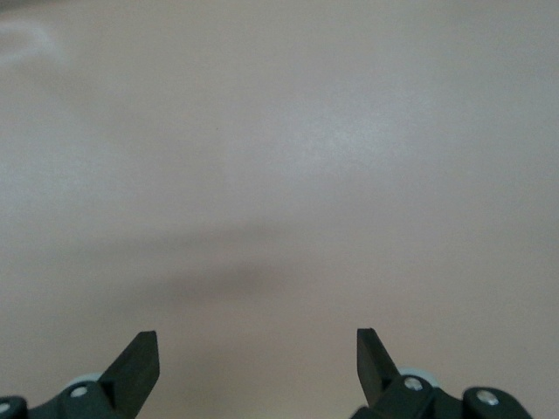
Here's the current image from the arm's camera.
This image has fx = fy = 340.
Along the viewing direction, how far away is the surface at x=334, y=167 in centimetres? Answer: Close to 63.2 cm.
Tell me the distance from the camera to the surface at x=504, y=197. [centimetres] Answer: I'd estimate 62.7 cm.
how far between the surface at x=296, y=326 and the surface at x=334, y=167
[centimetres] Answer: roughly 31.8 cm
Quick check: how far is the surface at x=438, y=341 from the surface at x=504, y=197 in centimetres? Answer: My estimate is 30.4 cm.
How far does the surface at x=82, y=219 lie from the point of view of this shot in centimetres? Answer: Maybe 65.8 cm.
